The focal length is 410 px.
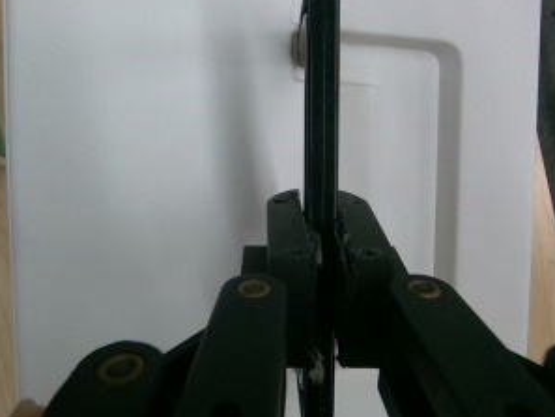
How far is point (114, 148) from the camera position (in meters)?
0.152

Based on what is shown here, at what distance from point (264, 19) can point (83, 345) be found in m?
0.147

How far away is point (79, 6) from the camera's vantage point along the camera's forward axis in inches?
5.52

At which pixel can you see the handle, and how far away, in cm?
(320,92), 8.6 cm

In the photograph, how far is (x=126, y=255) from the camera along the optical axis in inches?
6.27

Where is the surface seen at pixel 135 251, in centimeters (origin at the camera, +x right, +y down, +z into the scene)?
(-5.6, 1.7, 16.0)

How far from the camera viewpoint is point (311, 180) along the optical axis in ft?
0.294

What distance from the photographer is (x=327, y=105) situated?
8.7 cm

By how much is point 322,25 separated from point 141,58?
91 millimetres

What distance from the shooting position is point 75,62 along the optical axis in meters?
0.144

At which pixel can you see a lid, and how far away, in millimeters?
(169, 167), 159 millimeters

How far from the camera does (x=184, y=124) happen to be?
0.159 meters

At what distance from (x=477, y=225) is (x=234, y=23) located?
14.5 centimetres

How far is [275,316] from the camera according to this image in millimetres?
65

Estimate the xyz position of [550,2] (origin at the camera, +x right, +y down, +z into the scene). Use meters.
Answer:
(0.834, -0.628, 1.214)

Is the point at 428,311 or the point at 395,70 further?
the point at 395,70

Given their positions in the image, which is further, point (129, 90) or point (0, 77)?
point (0, 77)

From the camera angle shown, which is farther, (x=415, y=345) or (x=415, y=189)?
(x=415, y=189)

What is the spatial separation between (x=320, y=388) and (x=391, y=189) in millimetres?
126
